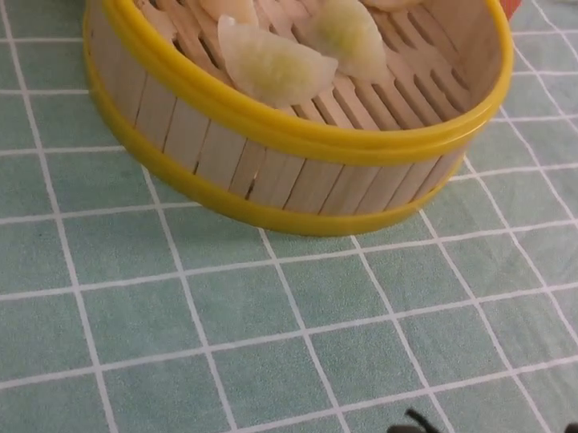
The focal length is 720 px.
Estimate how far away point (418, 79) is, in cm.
39.9
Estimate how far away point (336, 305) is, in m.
0.340
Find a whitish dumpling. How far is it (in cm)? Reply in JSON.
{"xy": [280, 70], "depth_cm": 34.9}
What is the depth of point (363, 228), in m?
0.365
